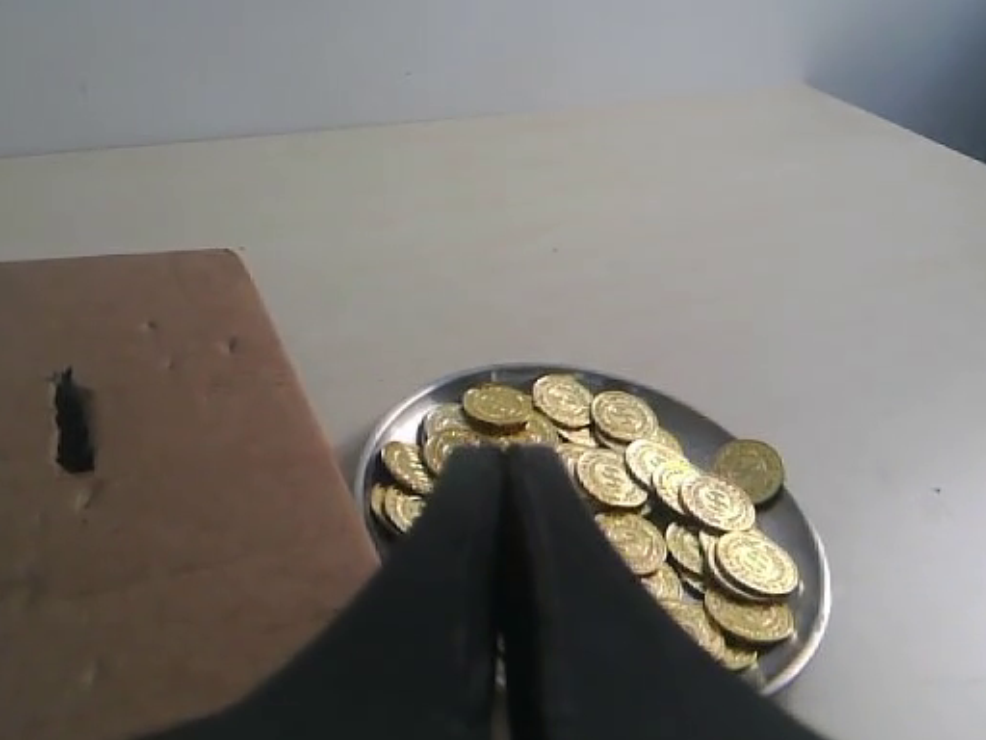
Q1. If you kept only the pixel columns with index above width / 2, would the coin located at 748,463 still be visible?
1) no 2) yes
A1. 2) yes

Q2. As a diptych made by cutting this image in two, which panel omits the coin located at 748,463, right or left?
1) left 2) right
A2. 1) left

